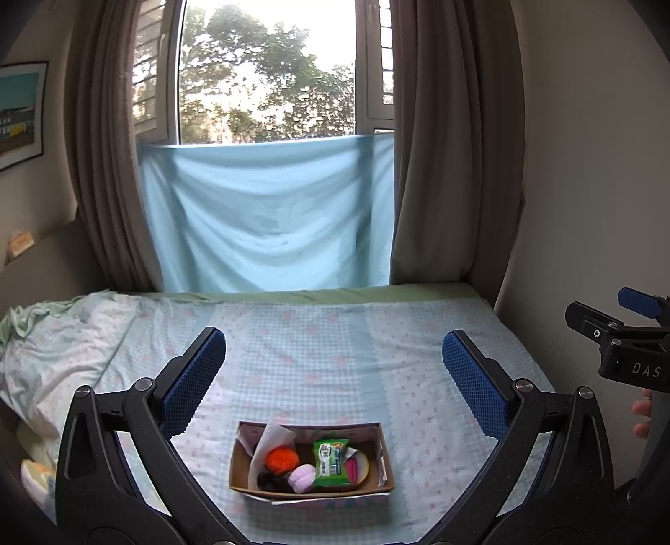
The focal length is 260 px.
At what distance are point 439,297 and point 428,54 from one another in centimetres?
97.8

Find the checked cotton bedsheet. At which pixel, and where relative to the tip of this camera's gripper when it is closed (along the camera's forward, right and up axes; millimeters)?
(335, 336), offset (727, 1, -232)

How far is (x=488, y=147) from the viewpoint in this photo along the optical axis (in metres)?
0.857

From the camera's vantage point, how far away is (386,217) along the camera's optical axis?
1195mm

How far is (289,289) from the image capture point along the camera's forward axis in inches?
52.76

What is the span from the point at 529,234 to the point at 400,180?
616 mm

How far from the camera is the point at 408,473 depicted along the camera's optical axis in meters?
0.427

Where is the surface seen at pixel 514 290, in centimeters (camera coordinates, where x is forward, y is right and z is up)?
(98.5, 82.8, -15.1)

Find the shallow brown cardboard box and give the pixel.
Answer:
[310,491]

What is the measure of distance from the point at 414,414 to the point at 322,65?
4.440ft

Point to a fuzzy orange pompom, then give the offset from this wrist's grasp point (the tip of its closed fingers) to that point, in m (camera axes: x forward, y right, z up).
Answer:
(281,458), offset (0.283, -0.113, -0.386)

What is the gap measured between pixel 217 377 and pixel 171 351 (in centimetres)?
23.4

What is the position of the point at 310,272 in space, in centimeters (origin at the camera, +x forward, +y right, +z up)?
(131.1, -12.3, -7.5)

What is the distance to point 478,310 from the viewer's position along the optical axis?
0.921m

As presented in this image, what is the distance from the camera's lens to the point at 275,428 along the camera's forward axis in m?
0.456

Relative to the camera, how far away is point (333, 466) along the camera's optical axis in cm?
39.4

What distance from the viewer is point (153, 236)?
3.740 ft

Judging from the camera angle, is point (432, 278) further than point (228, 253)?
No

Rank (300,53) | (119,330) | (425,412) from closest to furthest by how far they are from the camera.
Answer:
(425,412) < (119,330) < (300,53)
